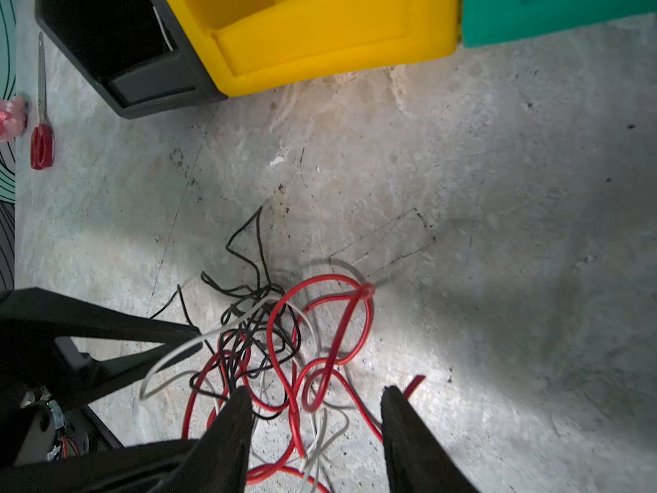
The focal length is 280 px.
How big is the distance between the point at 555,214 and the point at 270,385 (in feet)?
0.57

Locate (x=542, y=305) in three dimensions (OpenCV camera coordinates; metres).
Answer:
(0.083, 0.022, 0.113)

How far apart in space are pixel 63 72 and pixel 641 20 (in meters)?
0.52

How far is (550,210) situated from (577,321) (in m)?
0.04

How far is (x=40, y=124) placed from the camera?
0.35 m

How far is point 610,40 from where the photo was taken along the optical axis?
10.1 centimetres

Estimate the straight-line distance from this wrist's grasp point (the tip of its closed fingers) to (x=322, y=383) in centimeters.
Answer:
5.5

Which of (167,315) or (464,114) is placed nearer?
(464,114)

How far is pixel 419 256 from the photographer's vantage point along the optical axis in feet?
0.44

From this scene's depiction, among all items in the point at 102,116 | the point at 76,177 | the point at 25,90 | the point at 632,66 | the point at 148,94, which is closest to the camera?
the point at 632,66

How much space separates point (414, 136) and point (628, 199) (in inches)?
3.08

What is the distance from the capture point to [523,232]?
0.378ft

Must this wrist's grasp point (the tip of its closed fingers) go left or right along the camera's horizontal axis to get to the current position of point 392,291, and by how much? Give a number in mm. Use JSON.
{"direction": "right", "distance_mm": 38}

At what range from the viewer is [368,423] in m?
0.15

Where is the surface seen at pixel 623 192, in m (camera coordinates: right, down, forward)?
(0.102, -0.018, 0.101)

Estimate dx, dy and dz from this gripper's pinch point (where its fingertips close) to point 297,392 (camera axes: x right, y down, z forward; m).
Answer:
(-0.013, 0.033, 0.072)

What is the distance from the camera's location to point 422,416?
137 mm

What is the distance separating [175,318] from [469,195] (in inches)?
9.28

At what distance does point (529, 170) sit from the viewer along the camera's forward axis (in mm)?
113

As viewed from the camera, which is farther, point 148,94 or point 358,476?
point 148,94

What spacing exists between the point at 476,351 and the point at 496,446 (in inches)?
1.48

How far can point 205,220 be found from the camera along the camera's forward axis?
20.9cm

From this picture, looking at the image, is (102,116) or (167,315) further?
(102,116)

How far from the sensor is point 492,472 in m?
0.12

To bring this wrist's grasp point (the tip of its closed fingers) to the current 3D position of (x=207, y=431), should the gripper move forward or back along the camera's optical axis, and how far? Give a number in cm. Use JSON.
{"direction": "back", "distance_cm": 2.3}

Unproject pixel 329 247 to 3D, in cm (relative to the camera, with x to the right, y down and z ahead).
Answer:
(0.0, 0.1, 15.8)

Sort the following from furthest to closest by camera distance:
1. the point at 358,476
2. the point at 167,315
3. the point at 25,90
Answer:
1. the point at 25,90
2. the point at 167,315
3. the point at 358,476
